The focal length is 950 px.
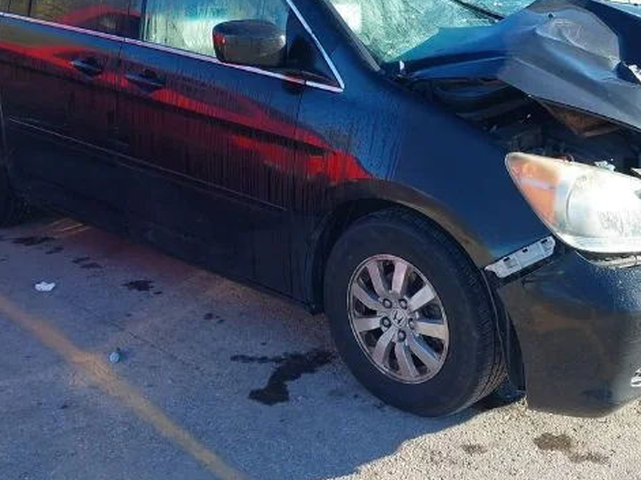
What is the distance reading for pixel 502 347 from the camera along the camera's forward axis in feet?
10.4

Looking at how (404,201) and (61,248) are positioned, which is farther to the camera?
(61,248)

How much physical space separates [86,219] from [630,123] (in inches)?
113

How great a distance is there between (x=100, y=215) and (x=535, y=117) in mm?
2353

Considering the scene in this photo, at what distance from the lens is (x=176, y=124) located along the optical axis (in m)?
4.07

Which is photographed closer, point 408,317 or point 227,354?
point 408,317

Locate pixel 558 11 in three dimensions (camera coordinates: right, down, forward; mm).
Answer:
(881, -845, 3443)

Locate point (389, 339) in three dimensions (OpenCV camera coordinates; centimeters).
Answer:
(25, 36, 345)

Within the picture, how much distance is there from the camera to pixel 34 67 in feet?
15.9

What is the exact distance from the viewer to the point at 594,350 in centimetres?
294

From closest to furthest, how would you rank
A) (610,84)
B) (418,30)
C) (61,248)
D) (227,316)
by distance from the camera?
(610,84) → (418,30) → (227,316) → (61,248)

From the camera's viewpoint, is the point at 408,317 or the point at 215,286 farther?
the point at 215,286

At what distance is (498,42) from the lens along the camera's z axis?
3235 mm

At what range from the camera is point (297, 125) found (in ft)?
11.8

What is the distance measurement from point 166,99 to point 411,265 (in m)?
1.43

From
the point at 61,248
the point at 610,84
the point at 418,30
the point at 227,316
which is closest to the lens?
the point at 610,84

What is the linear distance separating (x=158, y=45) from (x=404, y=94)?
1.34m

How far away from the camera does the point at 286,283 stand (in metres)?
3.83

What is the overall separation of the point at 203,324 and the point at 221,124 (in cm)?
99

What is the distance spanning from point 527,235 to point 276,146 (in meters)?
1.14

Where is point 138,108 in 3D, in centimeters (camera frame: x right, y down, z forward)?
(-81, -59, 424)

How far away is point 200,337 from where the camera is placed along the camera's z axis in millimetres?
4224

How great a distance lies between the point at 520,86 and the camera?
3059mm
